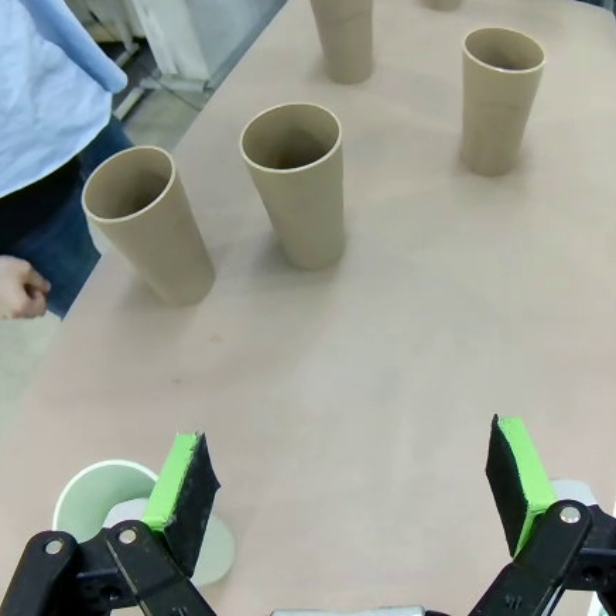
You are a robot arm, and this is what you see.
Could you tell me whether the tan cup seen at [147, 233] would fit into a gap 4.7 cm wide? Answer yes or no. No.
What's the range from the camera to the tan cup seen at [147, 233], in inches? 16.7 in.
